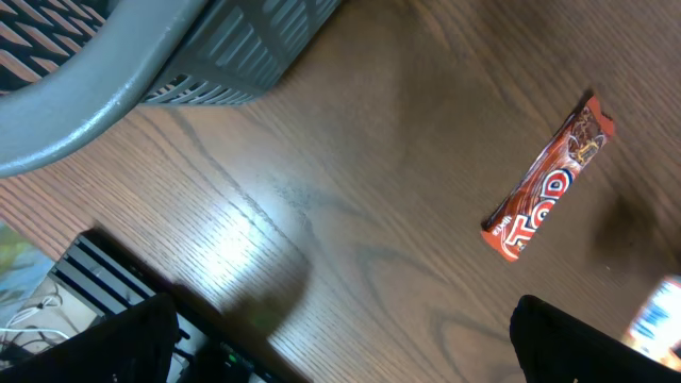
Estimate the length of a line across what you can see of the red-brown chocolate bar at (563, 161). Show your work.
Actual size: about 17.6 cm
Edges: (494, 247), (601, 114)
Apparent size = sqrt((601 - 494)^2 + (247 - 114)^2) = 171 px
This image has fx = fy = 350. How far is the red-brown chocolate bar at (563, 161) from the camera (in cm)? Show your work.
Depth = focal length * actual size / apparent size = 350 * 17.6 / 171 = 36.0 cm
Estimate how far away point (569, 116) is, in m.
0.360
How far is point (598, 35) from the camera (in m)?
0.351
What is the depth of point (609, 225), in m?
0.373
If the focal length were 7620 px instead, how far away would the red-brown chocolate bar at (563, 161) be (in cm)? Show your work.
Depth = focal length * actual size / apparent size = 7620 * 17.6 / 171 = 784.3 cm
